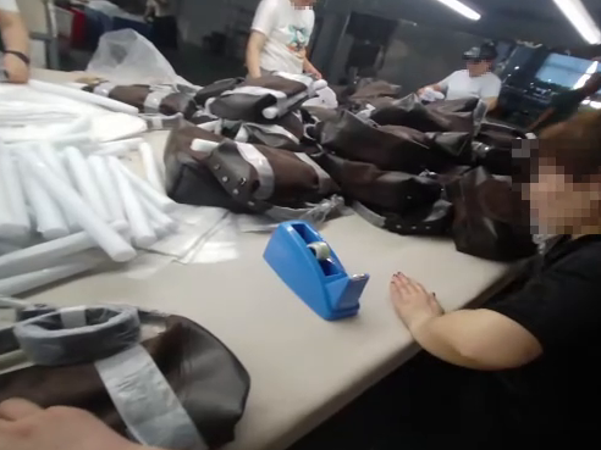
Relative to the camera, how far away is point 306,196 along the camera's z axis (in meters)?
0.921

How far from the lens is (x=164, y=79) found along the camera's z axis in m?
1.693

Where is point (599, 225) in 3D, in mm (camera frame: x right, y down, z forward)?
(461, 1, 580)

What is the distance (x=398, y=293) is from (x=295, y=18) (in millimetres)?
2345

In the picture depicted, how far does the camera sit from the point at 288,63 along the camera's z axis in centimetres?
243.3

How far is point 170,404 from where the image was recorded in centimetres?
31.6

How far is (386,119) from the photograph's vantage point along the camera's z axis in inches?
61.13

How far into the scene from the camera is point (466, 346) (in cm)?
37.6

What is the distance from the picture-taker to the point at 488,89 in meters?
2.891

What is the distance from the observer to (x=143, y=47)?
1619 millimetres

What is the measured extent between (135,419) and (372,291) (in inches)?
18.80

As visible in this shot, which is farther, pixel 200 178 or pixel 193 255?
pixel 200 178

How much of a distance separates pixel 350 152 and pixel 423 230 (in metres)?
0.329

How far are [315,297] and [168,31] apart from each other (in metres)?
8.678

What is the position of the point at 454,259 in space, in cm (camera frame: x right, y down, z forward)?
(36.4, 11.0, 89.5)

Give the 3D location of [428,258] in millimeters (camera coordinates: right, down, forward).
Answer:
(299, 106, 890)

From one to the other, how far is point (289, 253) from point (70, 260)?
0.311 meters

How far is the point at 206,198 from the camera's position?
2.688 feet

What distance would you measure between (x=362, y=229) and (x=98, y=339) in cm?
66.6
